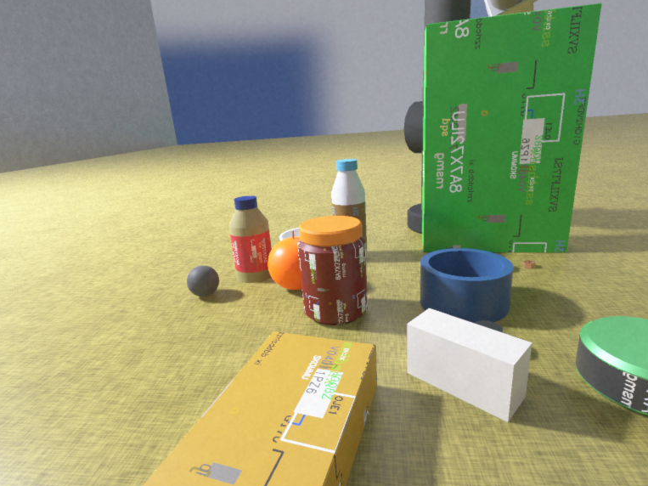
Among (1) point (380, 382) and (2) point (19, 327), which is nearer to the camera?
(1) point (380, 382)

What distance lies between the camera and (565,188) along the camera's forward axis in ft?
1.671

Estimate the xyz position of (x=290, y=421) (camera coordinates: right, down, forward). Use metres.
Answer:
(-0.020, 0.105, 0.223)

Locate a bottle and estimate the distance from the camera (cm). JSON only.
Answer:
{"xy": [250, 240], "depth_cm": 49.6}

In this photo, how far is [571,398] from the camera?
275mm

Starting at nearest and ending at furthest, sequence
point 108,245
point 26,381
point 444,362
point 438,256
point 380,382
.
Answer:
point 444,362, point 380,382, point 26,381, point 438,256, point 108,245

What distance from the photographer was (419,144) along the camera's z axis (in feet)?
2.113

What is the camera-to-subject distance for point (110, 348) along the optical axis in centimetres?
38.2

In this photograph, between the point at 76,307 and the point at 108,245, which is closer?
the point at 76,307

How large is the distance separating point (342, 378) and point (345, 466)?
0.053m

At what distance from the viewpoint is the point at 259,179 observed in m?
1.439

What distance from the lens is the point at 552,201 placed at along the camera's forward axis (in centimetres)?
51.8

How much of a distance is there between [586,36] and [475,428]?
18.57 inches

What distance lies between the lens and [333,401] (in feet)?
0.772

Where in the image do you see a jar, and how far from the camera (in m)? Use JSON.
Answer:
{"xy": [333, 269], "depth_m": 0.368}

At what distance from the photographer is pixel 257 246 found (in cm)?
50.1

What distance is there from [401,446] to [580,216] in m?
0.648

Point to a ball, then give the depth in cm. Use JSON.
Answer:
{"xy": [202, 280], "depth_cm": 46.2}

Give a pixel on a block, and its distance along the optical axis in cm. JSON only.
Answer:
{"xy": [469, 361], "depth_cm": 26.8}

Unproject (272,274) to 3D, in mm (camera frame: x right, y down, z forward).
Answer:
(-64, 39, 467)

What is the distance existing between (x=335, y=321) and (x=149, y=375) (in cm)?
17.9
